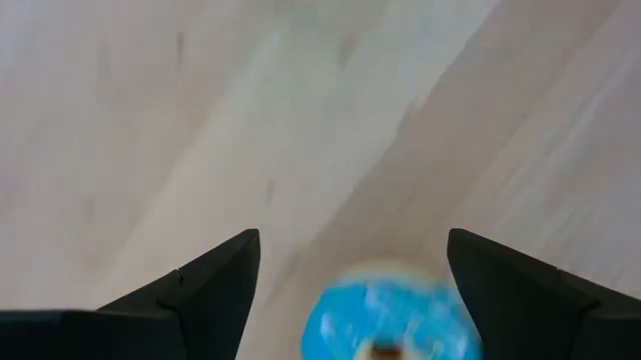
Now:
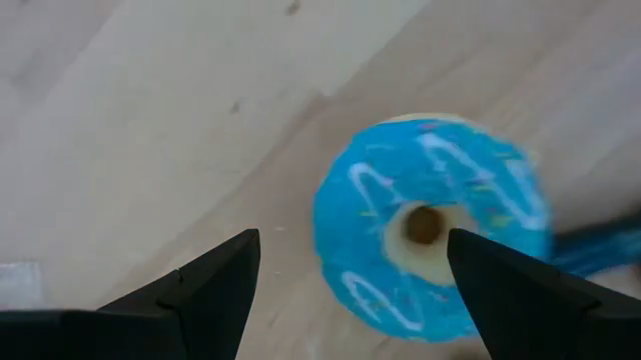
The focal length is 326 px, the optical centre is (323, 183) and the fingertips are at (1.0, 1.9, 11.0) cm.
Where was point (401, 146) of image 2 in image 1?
[353, 303]
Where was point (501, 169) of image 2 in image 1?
[428, 311]
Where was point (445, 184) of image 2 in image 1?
[390, 322]
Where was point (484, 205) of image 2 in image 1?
[422, 337]
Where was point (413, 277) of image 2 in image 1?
out of view
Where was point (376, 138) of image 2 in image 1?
[336, 297]
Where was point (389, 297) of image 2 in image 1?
out of view
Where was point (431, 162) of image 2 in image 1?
[378, 310]
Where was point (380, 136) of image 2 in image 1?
[339, 295]
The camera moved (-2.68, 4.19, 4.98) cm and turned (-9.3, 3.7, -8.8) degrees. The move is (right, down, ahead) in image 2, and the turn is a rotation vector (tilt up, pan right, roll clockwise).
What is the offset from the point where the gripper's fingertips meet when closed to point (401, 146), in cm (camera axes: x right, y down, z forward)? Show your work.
In image 1: (353, 303)
Lens distortion: small
With the camera's turn undone = (353, 303) rotated by (9.3, -3.7, 8.8) degrees = (317, 247)
Parallax in y = 247 - 146 = 101 px
Pixels from centre = 247 - 183 = 64 px
Depth = (focal length × move down - pixels from centre × move ahead) / parallax = (326 × 4.19 - 64 × 4.98) / 101 = (1365.94 - 318.72) / 101 = 1047.22 / 101 = 10.4 cm
Right of the camera = (x - centre x) × depth / focal length = (401 - 323) × 10.4 / 326 = 2.5 cm
Down from the camera = (y - centre y) × depth / focal length = (146 - 183) × 10.4 / 326 = -1.2 cm
Offset = (right, down, depth) - fingertips = (2.5, -1.2, 10.4) - (1.0, 1.9, 11.0) = (1.5, -3.1, -0.6) cm
Would the fingertips close on that exact spot? no
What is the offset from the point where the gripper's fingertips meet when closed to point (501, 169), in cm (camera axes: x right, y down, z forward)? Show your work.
In image 1: (428, 311)
Lens distortion: small
With the camera's turn undone = (428, 311) rotated by (9.3, -3.7, 8.8) degrees = (385, 264)
Parallax in x = 385 - 501 = -116 px
Pixels from centre = 385 - 323 = 62 px
Depth = (focal length × move right - pixels from centre × move ahead) / parallax = (326 × (-2.68) - 62 × 4.98) / (-116) = (-873.68 - 308.76) / (-116) = -1182.44 / (-116) = 10.2 cm
Right of the camera = (x - centre x) × depth / focal length = (501 - 323) × 10.2 / 326 = 5.6 cm
Down from the camera = (y - centre y) × depth / focal length = (169 - 183) × 10.2 / 326 = -0.4 cm
Offset = (right, down, depth) - fingertips = (5.6, -0.4, 10.2) - (1.0, 1.9, 11.0) = (4.6, -2.3, -0.8) cm
Would the fingertips close on that exact spot? no
